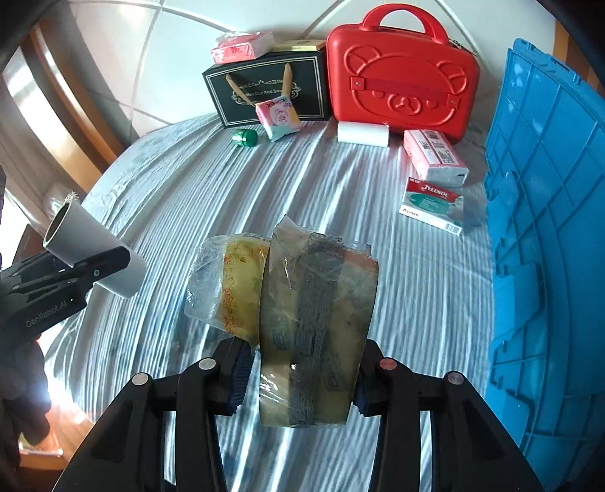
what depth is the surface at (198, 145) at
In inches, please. I'd say 20.6 in.
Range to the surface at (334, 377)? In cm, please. It's 7.7 cm away.
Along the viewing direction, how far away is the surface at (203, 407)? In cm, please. Depth: 5.6 cm.
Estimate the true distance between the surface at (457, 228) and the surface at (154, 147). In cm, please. Looks like 82.7 cm.
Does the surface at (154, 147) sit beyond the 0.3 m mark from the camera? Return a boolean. true
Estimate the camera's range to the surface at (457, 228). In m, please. The depth is 0.294 m.
